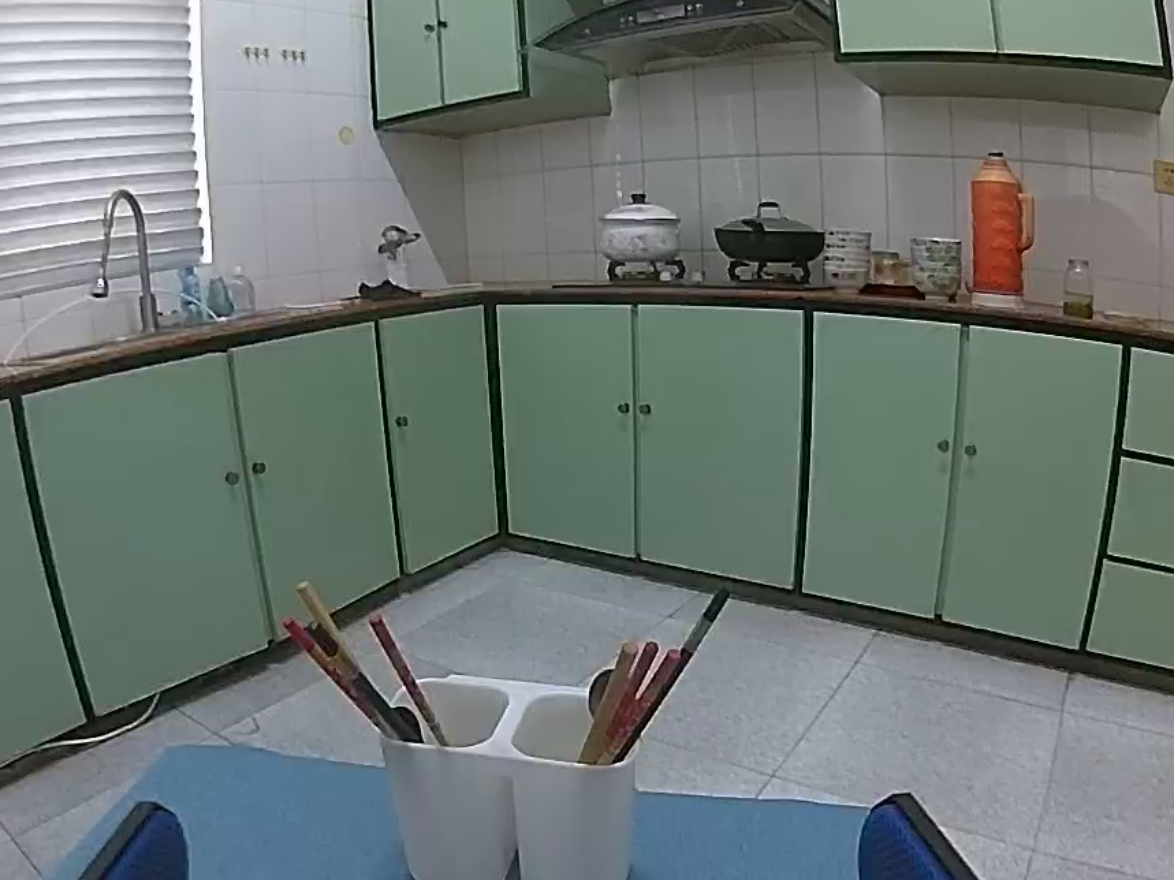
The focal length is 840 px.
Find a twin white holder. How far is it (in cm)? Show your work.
Position in the image: (488, 802)
Opposite edges: (389, 780), (632, 805)
Size in pixels = √((632 − 389)² + (805 − 780)²) = 244 px
True size ≈ 14.2 cm
Distance from the camera = focal length × true size / size in pixels = 840 × 14.2 / 244 = 48.9 cm
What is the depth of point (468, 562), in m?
2.473
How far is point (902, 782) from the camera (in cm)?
134.5
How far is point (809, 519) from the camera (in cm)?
192.9
